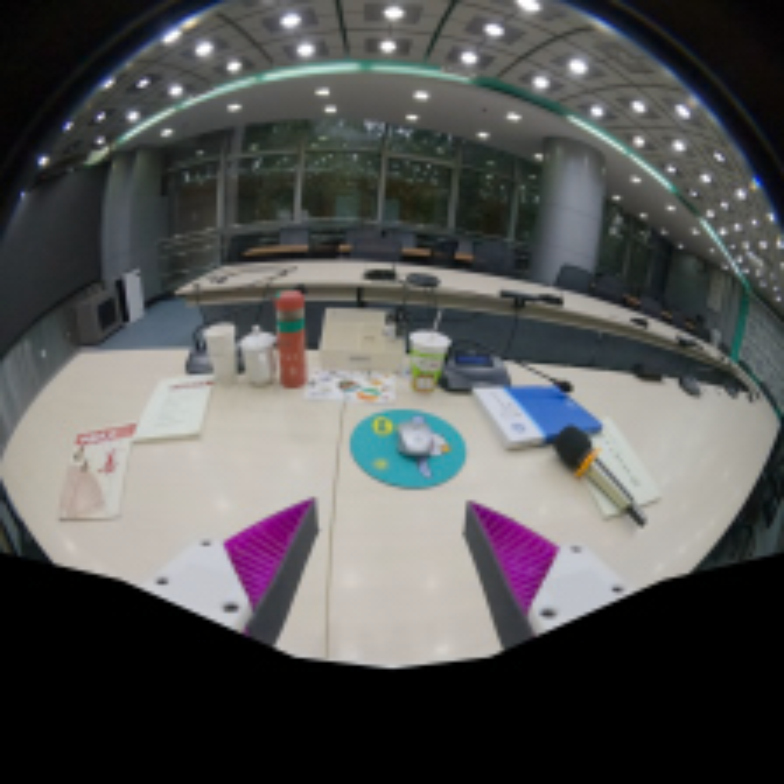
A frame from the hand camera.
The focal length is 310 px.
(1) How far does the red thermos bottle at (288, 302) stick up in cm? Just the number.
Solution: 21.9
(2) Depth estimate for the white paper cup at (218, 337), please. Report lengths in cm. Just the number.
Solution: 62.4
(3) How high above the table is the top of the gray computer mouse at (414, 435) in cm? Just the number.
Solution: 3.2
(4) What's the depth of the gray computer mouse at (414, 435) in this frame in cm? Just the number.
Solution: 55.6
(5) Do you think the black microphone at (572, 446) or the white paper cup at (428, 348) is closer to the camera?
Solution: black microphone
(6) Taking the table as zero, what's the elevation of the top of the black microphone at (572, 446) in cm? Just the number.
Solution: 7.2
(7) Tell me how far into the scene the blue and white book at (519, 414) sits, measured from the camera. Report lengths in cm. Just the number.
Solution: 64.4
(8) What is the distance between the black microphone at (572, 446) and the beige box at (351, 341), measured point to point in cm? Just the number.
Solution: 59.5
